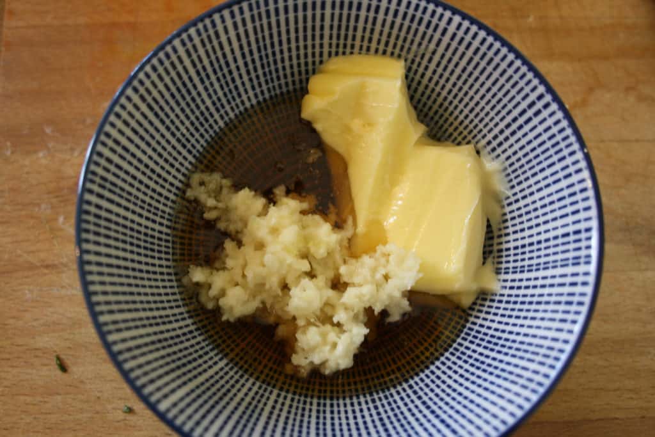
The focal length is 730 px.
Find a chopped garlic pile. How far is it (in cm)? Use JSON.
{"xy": [297, 273], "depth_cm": 17.4}
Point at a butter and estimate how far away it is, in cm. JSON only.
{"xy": [405, 174], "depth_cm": 18.4}
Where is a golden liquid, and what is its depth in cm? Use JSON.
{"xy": [322, 178], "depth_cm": 19.6}
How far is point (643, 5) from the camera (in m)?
0.203
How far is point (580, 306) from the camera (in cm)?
15.9
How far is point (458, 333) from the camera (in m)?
0.182
